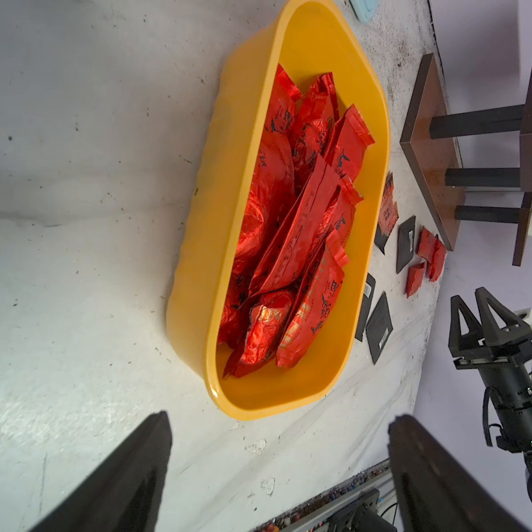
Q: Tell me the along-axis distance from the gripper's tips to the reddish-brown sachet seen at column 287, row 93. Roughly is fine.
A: ~19cm
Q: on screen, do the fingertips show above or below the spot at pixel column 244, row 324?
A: below
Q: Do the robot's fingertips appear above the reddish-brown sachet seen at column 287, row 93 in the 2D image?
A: no
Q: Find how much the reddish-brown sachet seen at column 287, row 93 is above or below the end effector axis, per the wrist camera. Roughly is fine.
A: up 9cm
